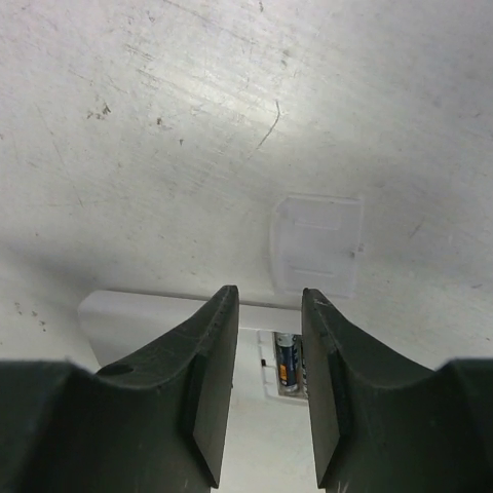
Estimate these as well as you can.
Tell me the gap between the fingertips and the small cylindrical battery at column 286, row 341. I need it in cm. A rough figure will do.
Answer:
5 centimeters
